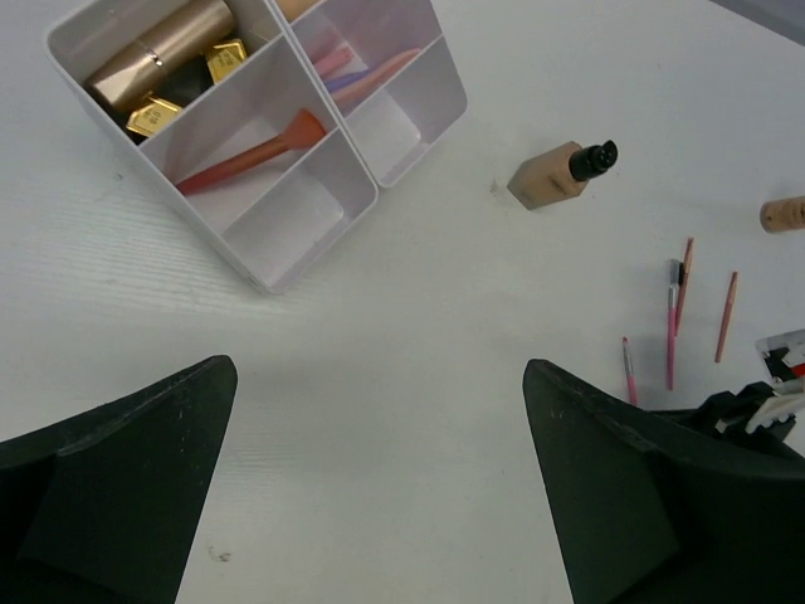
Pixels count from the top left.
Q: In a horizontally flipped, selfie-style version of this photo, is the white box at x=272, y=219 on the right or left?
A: Right
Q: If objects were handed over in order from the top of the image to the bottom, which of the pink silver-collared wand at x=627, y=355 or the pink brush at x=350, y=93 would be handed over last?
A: The pink silver-collared wand
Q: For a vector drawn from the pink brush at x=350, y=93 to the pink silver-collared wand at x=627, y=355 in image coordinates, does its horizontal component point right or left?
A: Right
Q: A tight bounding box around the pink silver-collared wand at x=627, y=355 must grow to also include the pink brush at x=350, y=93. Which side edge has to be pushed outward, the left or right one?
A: Left
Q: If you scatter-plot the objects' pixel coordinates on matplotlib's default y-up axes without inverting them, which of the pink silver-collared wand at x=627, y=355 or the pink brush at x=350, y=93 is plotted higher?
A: The pink silver-collared wand
